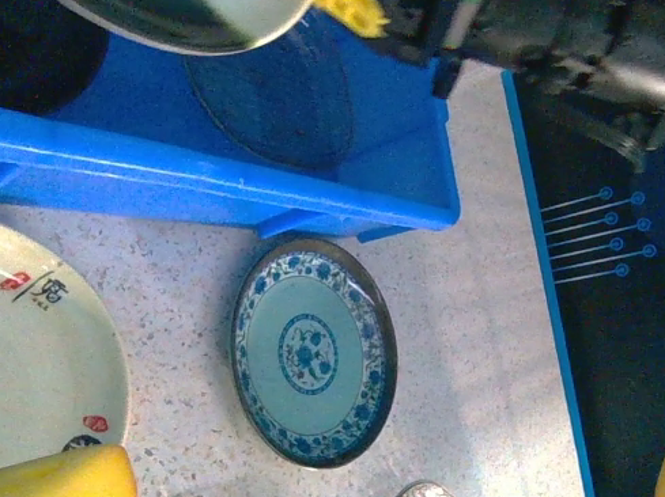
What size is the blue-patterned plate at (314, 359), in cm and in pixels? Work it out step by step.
Actual size ≈ 14.6 cm
Edge pixels: (314, 241), (314, 466)
Apparent size = 466 - 241 = 225 px
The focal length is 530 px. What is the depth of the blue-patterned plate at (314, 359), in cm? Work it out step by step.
Depth = focal length · actual size / apparent size = 530 · 14.6 / 225 = 34.4 cm
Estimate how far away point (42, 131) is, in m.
0.16
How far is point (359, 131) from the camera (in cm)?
39.6
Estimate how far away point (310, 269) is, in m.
0.37
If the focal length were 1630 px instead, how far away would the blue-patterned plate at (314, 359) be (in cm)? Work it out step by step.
Depth = focal length · actual size / apparent size = 1630 · 14.6 / 225 = 105.8 cm
